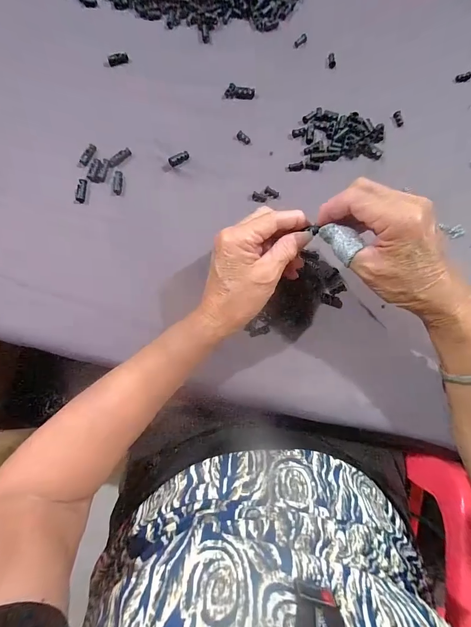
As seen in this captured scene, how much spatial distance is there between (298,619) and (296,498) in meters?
0.097

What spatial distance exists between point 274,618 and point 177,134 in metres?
0.453

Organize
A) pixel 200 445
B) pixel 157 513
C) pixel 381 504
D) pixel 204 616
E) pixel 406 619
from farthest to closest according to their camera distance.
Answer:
pixel 200 445 > pixel 381 504 > pixel 157 513 > pixel 406 619 > pixel 204 616

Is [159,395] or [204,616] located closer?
[204,616]

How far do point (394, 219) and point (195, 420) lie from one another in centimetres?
30.2

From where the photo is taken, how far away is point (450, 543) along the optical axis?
327mm

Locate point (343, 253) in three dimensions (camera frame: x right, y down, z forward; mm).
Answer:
(89, -49, 257)

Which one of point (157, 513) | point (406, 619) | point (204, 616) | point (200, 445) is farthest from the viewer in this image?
point (200, 445)

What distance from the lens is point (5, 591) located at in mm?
182

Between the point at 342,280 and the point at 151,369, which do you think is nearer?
the point at 151,369

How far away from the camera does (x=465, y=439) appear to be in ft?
0.910

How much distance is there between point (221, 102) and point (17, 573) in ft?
1.581

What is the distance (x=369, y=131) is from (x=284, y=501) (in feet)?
1.332

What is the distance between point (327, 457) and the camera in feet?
1.032

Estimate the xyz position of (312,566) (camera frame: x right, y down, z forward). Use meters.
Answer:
(0.055, 0.180, 0.222)

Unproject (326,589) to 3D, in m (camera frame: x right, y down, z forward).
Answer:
(0.061, 0.186, 0.210)

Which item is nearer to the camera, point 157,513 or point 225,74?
point 157,513

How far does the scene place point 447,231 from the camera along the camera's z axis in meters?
0.349

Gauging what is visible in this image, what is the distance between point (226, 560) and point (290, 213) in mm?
265

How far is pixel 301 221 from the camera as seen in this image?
0.274 meters

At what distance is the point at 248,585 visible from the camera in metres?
0.197

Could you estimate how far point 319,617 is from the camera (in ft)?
0.625

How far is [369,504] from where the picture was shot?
11.76 inches
